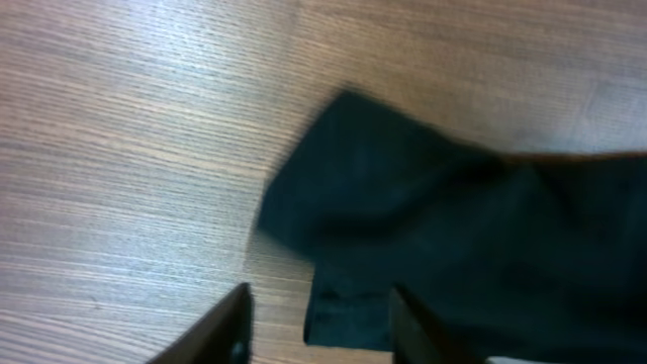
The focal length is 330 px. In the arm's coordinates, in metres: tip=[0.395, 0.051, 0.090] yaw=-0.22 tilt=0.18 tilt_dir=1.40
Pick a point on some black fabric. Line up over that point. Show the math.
Black fabric: at (456, 233)
Going straight down, the gripper lands at: (324, 195)
Offset right in the picture ≈ 0.079 m
Offset up in the picture ≈ -0.022 m
Picture right, in the arm's axes = (cos(yaw), sin(yaw)) = (cos(-0.22), sin(-0.22)) = (0.976, -0.218)
Picture up, in the arm's axes = (-sin(yaw), cos(yaw)) = (0.218, 0.976)
Move = offset right × picture right + offset up × picture up = 0.079 × (0.976, -0.218) + (-0.022) × (0.218, 0.976) = (0.072, -0.039) m
Goal = tip + move = (0.395, 0.051) + (0.072, -0.039) = (0.467, 0.012) m
Distance to move = √(0.072² + (-0.039)²) = 0.082 m
Lined up to begin with (within 0.02 m)? 0.082 ≥ 0.02, so no
